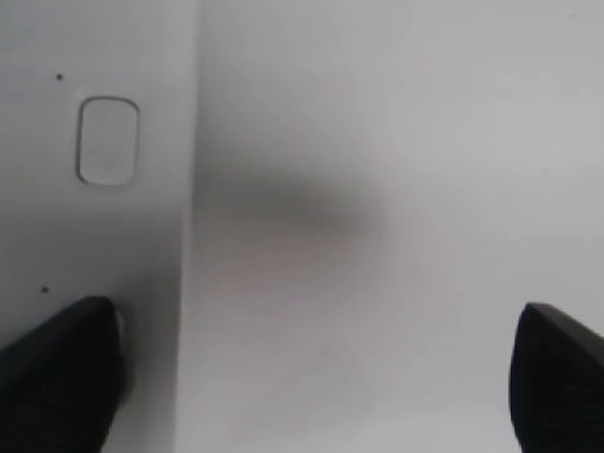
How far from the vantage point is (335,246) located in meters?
0.154

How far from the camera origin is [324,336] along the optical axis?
152 mm

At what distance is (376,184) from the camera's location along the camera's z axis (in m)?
0.156

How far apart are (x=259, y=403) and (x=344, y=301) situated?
0.030 meters

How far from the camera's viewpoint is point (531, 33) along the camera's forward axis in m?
0.165

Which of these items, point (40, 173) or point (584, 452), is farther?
point (40, 173)

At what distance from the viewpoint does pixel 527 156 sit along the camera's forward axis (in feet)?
0.533

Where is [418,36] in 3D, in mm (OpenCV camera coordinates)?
(29, -48, 160)

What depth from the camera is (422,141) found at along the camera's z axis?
158 mm

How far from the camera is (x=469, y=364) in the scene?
15.7cm

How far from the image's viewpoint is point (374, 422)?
0.153 metres

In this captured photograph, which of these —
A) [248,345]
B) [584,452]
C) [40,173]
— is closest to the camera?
[584,452]

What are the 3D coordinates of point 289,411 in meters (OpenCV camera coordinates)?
(-0.003, 0.042, 0.150)

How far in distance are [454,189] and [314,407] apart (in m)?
0.062

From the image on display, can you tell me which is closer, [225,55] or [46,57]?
[46,57]

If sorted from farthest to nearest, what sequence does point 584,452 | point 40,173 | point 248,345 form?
point 248,345 → point 40,173 → point 584,452

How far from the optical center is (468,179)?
160mm

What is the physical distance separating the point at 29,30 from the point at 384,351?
10.1cm

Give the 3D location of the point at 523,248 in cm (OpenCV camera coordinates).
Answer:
(5.5, 0.5, 16.0)

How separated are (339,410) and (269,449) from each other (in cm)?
1.8

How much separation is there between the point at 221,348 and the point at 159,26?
0.232 ft

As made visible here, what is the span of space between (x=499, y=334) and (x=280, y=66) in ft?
0.274

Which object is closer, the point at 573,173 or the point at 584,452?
the point at 584,452
